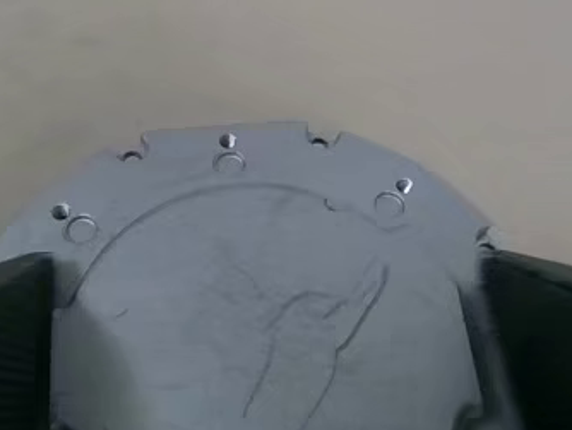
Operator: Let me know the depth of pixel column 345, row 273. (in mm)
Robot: Approximately 96 mm.
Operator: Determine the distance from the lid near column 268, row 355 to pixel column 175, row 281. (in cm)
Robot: Approximately 1.6 cm.
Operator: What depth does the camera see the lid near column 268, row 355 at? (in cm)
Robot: Approximately 8.8 cm.
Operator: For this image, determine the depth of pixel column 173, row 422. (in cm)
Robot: Approximately 8.3 cm.
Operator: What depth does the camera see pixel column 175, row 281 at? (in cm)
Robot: Approximately 9.3 cm.
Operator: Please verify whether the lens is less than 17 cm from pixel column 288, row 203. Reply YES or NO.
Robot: YES.
